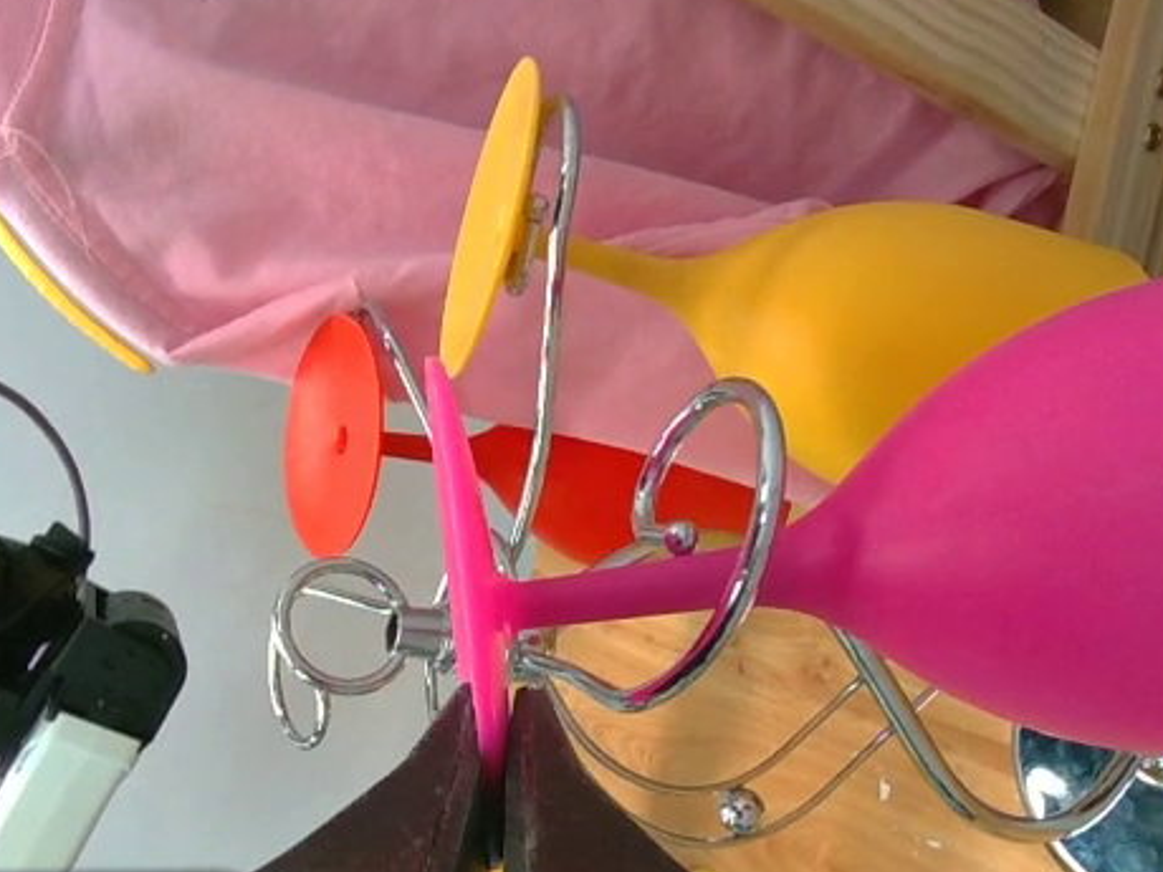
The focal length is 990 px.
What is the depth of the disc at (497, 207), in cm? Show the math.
True size ≈ 7.2 cm
Endpoints: (455, 375), (534, 61)
Size in the image = √((534 − 455)² + (375 − 61)²) = 324 px
Depth = focal length × true size / size in the image = 990 × 7.2 / 324 = 22.0 cm
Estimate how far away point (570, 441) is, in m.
0.341
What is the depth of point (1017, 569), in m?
0.121
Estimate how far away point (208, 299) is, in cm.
30.8
